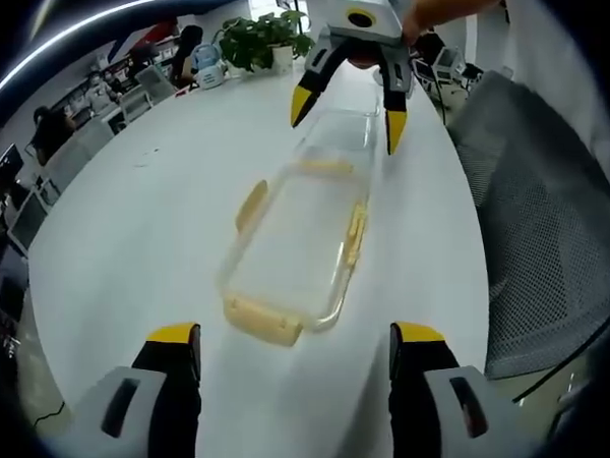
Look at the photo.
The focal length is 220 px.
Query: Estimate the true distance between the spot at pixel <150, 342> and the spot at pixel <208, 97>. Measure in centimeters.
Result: Roughly 76.9 centimeters.
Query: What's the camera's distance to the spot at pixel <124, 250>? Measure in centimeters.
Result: Roughly 21.4 centimeters.
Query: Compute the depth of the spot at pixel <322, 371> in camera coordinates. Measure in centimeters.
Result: Roughly 13.0 centimeters.
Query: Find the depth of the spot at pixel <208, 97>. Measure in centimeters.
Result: Roughly 58.8 centimeters.
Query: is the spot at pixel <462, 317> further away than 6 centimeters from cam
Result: Yes.
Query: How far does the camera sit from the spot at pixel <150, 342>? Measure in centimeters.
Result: Roughly 7.0 centimeters.
